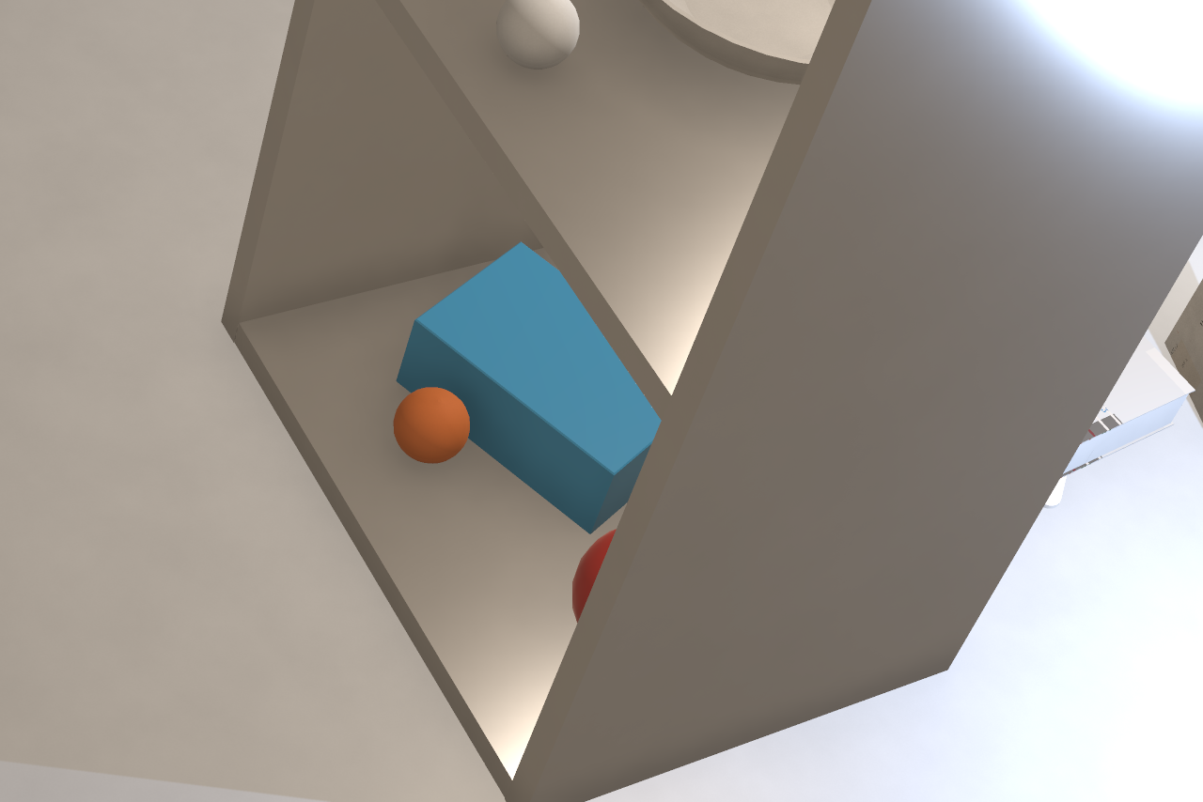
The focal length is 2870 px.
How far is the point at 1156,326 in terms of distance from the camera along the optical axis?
6.116 feet

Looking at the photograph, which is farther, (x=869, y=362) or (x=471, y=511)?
(x=471, y=511)

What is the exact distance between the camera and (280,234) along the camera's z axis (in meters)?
1.598

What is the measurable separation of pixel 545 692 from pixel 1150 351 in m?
0.494

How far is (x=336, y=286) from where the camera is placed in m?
1.665

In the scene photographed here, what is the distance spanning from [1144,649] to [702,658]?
35.4 cm

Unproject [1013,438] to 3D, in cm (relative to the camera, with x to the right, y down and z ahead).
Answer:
(20.6, 1.9, 143.4)

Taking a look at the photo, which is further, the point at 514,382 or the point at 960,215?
the point at 514,382

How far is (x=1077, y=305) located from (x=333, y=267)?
0.480 metres

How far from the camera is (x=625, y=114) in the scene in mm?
1373

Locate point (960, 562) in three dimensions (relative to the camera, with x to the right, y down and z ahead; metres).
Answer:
(0.190, 0.085, 1.519)

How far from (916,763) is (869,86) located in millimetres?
570

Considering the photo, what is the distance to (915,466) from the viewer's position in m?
1.400

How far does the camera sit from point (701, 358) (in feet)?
4.036

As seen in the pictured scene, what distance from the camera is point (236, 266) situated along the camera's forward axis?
1.625 metres

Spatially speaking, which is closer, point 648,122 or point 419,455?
point 648,122

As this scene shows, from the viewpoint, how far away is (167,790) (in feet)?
4.752

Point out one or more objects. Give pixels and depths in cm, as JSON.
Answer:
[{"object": "ball", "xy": [431, 424], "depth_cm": 157.9}]
